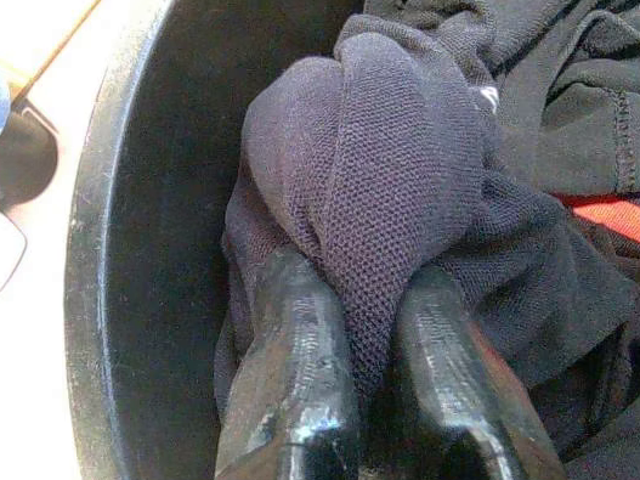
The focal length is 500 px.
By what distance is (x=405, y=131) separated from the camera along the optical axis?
0.085 meters

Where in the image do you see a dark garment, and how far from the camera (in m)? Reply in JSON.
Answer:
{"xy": [385, 162], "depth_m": 0.081}

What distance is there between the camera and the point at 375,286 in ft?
0.240

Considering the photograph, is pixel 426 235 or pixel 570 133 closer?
pixel 426 235

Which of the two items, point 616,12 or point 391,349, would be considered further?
point 616,12

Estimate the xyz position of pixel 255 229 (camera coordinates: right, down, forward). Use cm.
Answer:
(-1.6, -0.3, 12.2)

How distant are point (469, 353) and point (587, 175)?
17.4cm

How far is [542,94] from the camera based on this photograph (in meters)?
0.199

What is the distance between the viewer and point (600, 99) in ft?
0.677

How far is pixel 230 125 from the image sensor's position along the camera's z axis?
0.157 meters

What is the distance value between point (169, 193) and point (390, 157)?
75 mm

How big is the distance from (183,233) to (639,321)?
157 mm

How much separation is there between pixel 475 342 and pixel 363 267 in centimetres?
1.8

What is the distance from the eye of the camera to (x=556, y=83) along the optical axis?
211mm

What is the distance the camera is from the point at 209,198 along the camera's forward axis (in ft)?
0.496

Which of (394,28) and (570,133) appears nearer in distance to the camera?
(394,28)

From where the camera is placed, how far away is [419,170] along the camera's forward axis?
8.2cm

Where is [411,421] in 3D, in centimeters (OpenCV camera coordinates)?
(1.1, 2.2, 6.2)
